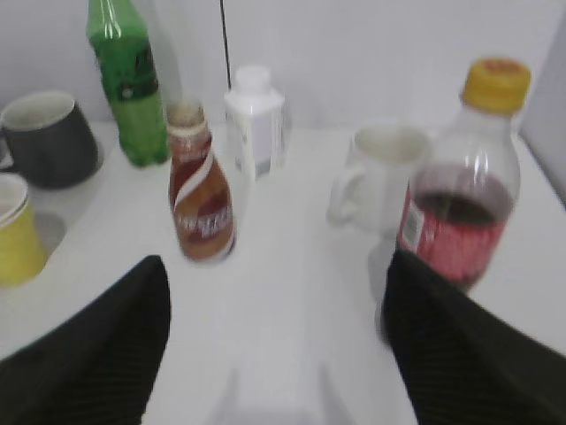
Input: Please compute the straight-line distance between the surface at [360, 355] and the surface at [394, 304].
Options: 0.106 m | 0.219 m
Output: 0.219 m
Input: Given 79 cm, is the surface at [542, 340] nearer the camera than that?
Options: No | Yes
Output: Yes
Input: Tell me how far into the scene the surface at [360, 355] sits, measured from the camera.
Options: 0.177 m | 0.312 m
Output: 0.312 m
